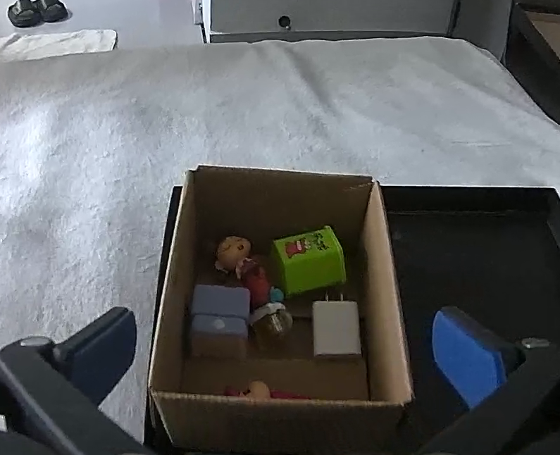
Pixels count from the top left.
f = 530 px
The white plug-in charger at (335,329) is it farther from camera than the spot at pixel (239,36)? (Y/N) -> N
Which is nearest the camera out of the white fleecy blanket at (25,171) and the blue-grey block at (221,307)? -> blue-grey block
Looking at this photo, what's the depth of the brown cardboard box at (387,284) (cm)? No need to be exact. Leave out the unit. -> 35
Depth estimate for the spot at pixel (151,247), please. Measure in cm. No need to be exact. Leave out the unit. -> 47
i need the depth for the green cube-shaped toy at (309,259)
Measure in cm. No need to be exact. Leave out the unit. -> 40
